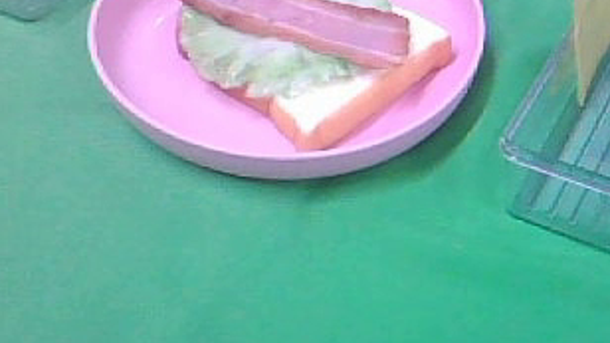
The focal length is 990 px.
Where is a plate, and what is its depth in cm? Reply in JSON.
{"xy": [183, 112], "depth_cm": 50.5}
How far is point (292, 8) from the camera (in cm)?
51.9
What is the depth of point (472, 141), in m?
0.509
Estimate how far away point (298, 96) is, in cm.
49.1
